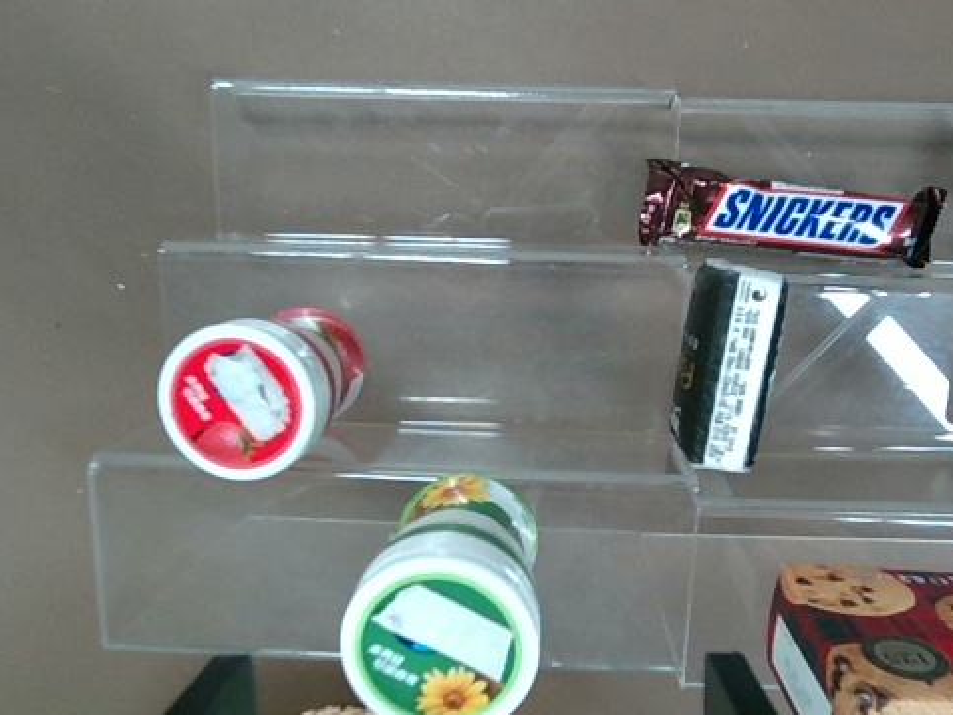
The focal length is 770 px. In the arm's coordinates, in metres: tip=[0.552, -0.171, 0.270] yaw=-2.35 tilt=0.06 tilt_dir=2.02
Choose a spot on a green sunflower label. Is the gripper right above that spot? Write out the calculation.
Green sunflower label: pixel (441, 640)
Where the gripper would land: (500, 556)
Gap right in the image ~ -0.016 m
Gap up in the image ~ -0.020 m
Image right, in the arm's axes = (cos(yaw), sin(yaw)) = (cos(-2.35), sin(-2.35)) = (-0.703, -0.711)
Image up, in the arm's axes = (-sin(yaw), cos(yaw)) = (0.711, -0.703)
Move = gap right * image right + gap up * image up = -0.016 * (-0.703, -0.711) + (-0.020) * (0.711, -0.703) = (-0.003, 0.025) m
Target = tip + move = (0.552, -0.171) + (-0.003, 0.025) = (0.549, -0.146) m
Distance to move = sqrt((-0.003)**2 + 0.025**2) = 0.025 m
Lined up (within 0.02 m)? 0.025 >= 0.02, so no
